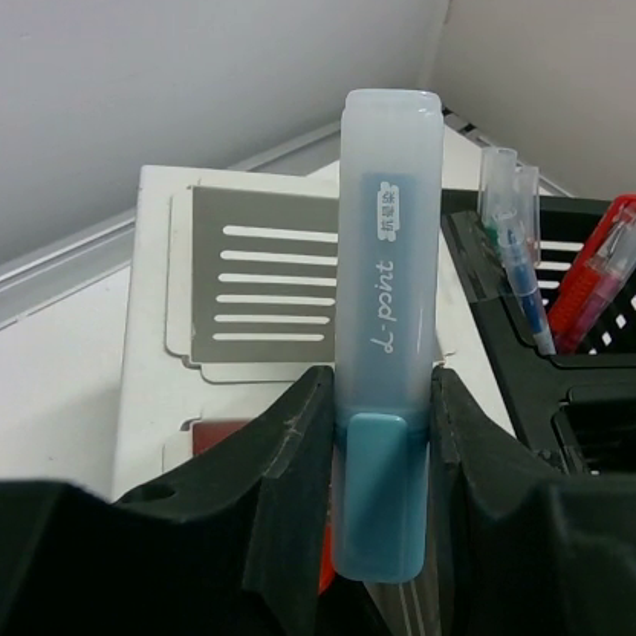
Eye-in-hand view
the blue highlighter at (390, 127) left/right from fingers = Right by 0.003 m
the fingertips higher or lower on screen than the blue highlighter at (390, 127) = Lower
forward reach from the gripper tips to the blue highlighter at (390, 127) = 0.029 m
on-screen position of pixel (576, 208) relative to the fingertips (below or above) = Above
